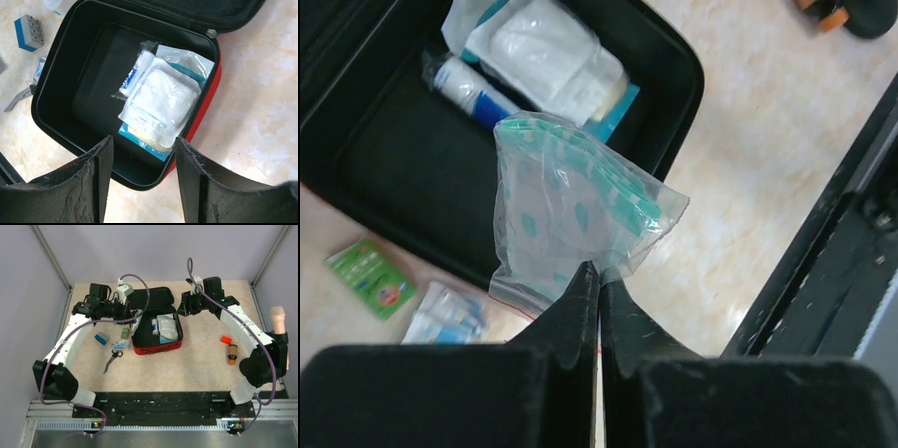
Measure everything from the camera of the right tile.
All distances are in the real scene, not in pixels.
A straight line from point 610,109 to point 841,34 would be 37.3 cm long.
The vector from point 885,106 to point 895,161 has a length of 8.3 cm.
As far as I can tell, point 895,161 is 52.4 cm from the camera.
